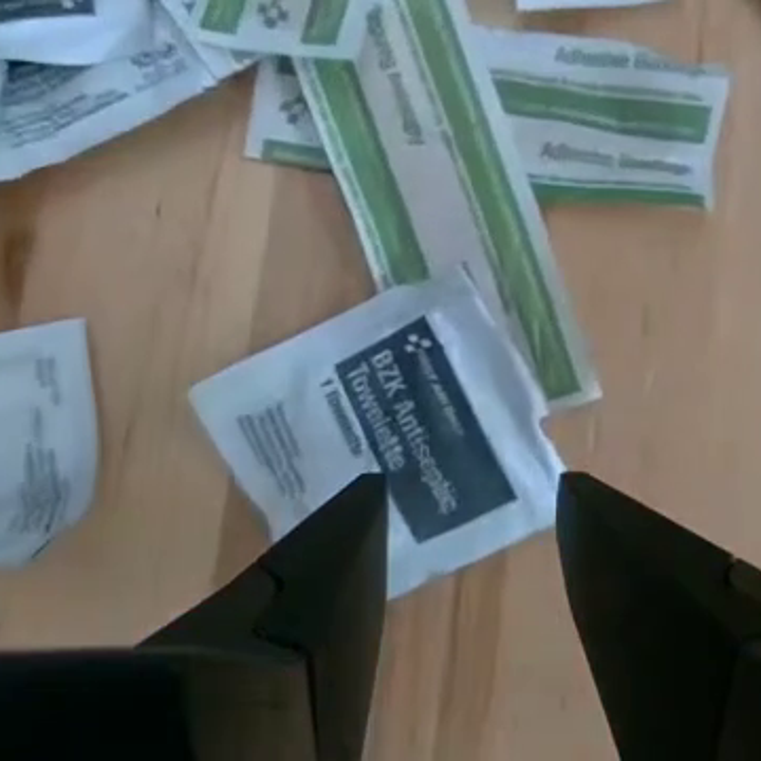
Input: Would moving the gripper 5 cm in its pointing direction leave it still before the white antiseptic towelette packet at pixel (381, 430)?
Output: no
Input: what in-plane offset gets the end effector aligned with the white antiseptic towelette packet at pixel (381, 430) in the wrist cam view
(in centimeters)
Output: Needs 1.7 cm left and 0.2 cm up to point at the white antiseptic towelette packet at pixel (381, 430).
